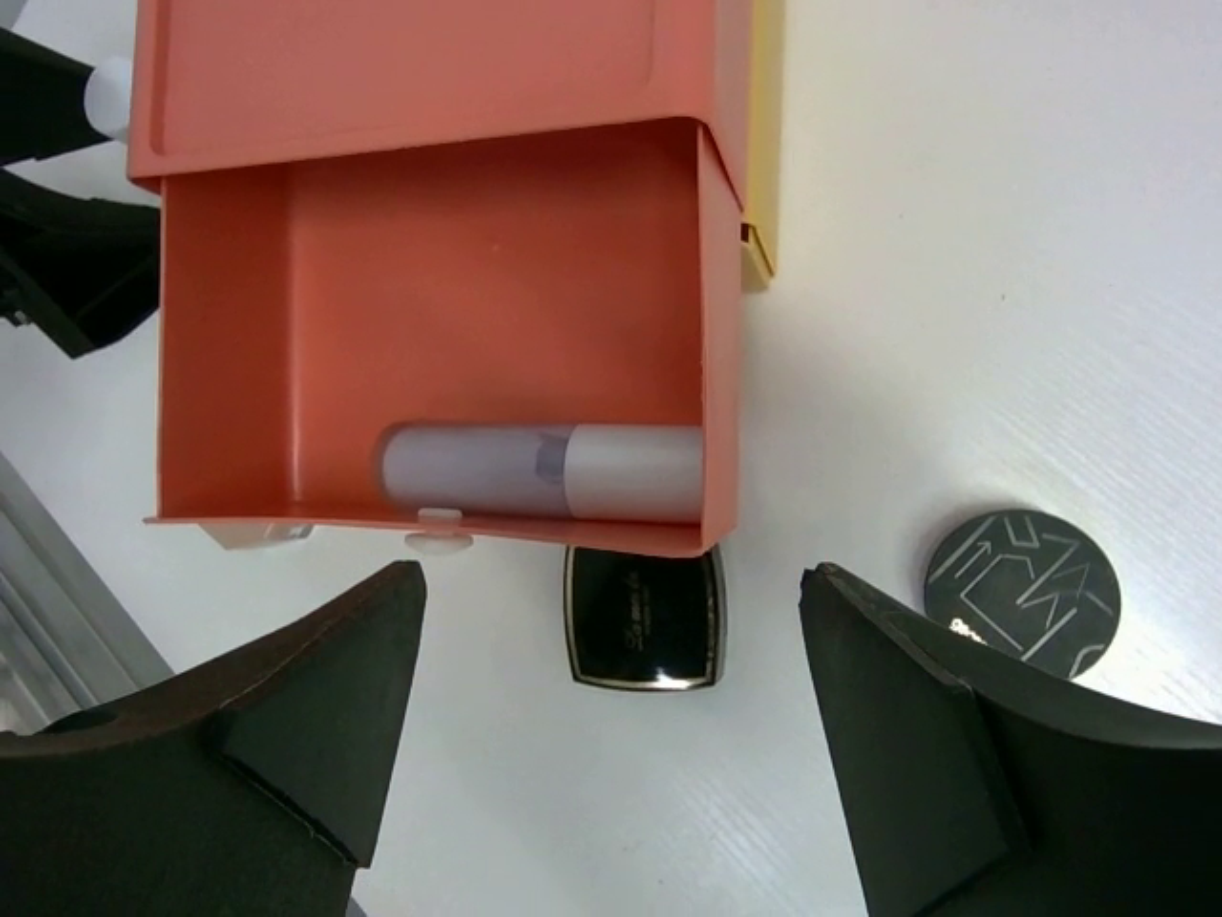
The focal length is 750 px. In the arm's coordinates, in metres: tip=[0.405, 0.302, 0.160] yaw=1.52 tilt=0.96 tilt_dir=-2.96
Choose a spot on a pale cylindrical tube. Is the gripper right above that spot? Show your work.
Pale cylindrical tube: pixel (539, 472)
Going straight down, the gripper lands at: (678, 562)
Gap right in the picture ≈ -0.049 m
Gap up in the picture ≈ 0.027 m
Picture right, in the arm's axes = (cos(yaw), sin(yaw)) = (cos(1.52), sin(1.52)) = (0.051, 0.999)
Picture up, in the arm's axes = (-sin(yaw), cos(yaw)) = (-0.999, 0.051)
Move = gap right · picture right + gap up · picture up = -0.049 · (0.051, 0.999) + 0.027 · (-0.999, 0.051) = (-0.029, -0.048) m
Target = tip + move = (0.405, 0.302) + (-0.029, -0.048) = (0.376, 0.254) m
Length of the move = √((-0.029)² + (-0.048)²) = 0.056 m
Lined up (within 0.02 m)? 0.056 ≥ 0.02, so no
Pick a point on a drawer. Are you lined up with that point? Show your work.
Drawer: pixel (442, 287)
Going straight down, the gripper lands at: (678, 562)
Gap right in the picture ≈ -0.098 m
Gap up in the picture ≈ 0.097 m
Picture right, in the arm's axes = (cos(yaw), sin(yaw)) = (cos(1.52), sin(1.52)) = (0.051, 0.999)
Picture up, in the arm's axes = (-sin(yaw), cos(yaw)) = (-0.999, 0.051)
Move = gap right · picture right + gap up · picture up = -0.098 · (0.051, 0.999) + 0.097 · (-0.999, 0.051) = (-0.102, -0.093) m
Target = tip + move = (0.405, 0.302) + (-0.102, -0.093) = (0.303, 0.209) m
Length of the move = √((-0.102)² + (-0.093)²) = 0.138 m
Lined up (within 0.02 m)? 0.138 ≥ 0.02, so no
